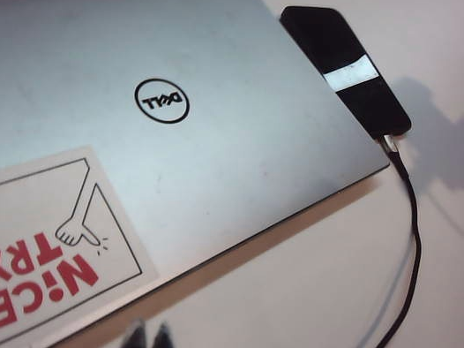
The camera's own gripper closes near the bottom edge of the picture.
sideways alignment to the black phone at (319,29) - right by 14.0 centimetres
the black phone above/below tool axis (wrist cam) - up by 1.4 centimetres
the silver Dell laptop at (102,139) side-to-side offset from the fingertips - left by 4.7 centimetres
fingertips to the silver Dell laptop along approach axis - 16.7 centimetres
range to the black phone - 41.4 centimetres
